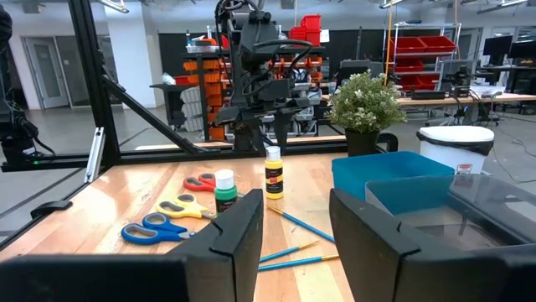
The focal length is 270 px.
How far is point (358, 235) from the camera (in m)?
0.08
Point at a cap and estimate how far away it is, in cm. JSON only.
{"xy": [224, 175], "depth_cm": 39.1}
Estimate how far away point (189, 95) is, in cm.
283.3
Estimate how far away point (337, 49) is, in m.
4.64
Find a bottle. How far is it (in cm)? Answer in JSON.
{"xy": [274, 163], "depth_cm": 50.6}
